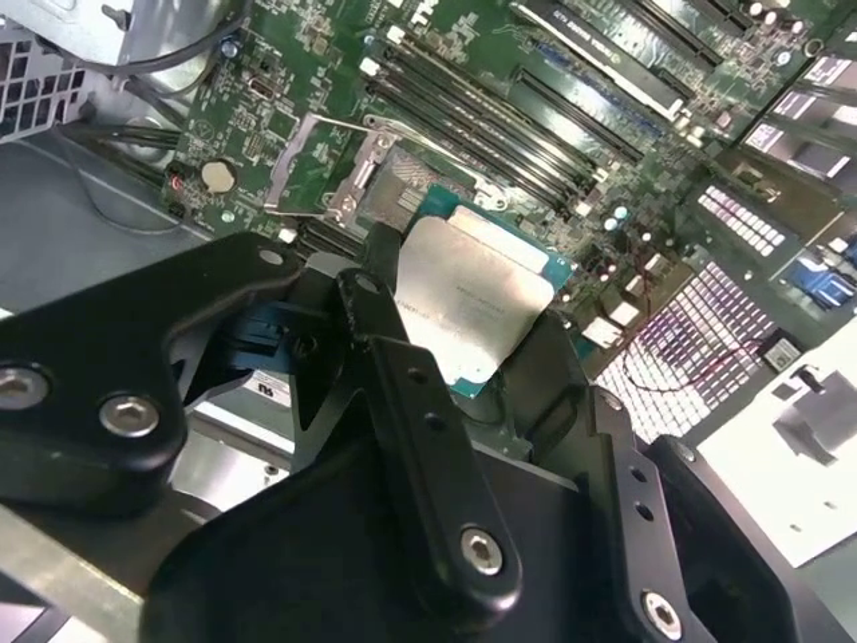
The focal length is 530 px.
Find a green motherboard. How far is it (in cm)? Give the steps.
Pixel: (506, 97)
Edge pixels: (184, 135), (743, 135)
Apparent size = 743 - 184 = 559 px
Real size ~ 33.9 cm
Distance = focal length * real size / apparent size = 530 * 33.9 / 559 = 32.1 cm
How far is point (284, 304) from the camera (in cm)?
10.1
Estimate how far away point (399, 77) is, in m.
0.300
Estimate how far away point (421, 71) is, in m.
0.299
